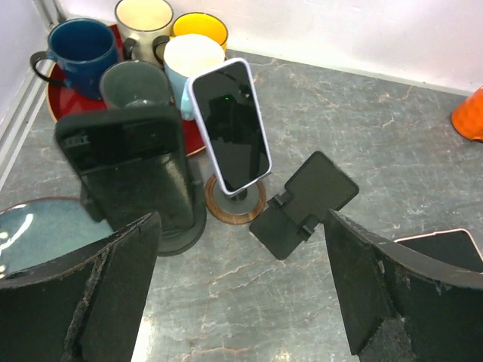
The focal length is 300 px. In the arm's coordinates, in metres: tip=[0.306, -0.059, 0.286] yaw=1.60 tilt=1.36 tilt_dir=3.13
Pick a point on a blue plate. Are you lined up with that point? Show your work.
Blue plate: at (41, 229)
Going straight down, the gripper lands at: (208, 290)
Error right in the picture ≈ -0.217 m
Error up in the picture ≈ 0.067 m
Picture right, in the arm's axes = (cos(yaw), sin(yaw)) = (cos(1.60), sin(1.60)) = (-0.029, 1.000)
Picture up, in the arm's axes = (-sin(yaw), cos(yaw)) = (-1.000, -0.029)
Move = error right * picture right + error up * picture up = -0.217 * (-0.029, 1.000) + 0.067 * (-1.000, -0.029) = (-0.061, -0.219) m
New position = tip + move = (0.306, -0.059) + (-0.061, -0.219) = (0.245, -0.278) m
Distance to move = sqrt((-0.061)^2 + (-0.219)^2) = 0.227 m
Lined up (within 0.02 m)? 0.227 >= 0.02, so no
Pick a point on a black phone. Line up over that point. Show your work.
Black phone: at (126, 154)
Going straight down, the gripper lands at: (208, 290)
Error right in the picture ≈ -0.071 m
Error up in the picture ≈ 0.053 m
Picture right, in the arm's axes = (cos(yaw), sin(yaw)) = (cos(1.60), sin(1.60)) = (-0.029, 1.000)
Picture up, in the arm's axes = (-sin(yaw), cos(yaw)) = (-1.000, -0.029)
Move = error right * picture right + error up * picture up = -0.071 * (-0.029, 1.000) + 0.053 * (-1.000, -0.029) = (-0.051, -0.073) m
New position = tip + move = (0.306, -0.059) + (-0.051, -0.073) = (0.255, -0.132) m
Distance to move = sqrt((-0.051)^2 + (-0.073)^2) = 0.089 m
Already lined up (within 0.02 m)? 0.089 >= 0.02, so no
